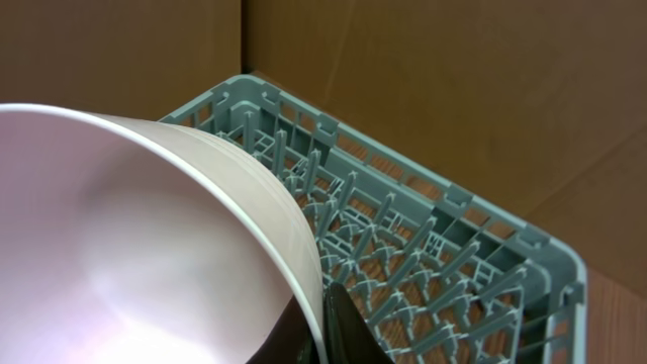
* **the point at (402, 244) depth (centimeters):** 42
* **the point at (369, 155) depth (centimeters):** 42
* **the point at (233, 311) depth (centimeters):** 14
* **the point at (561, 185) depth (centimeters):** 44
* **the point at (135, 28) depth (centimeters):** 41
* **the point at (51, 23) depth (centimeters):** 33
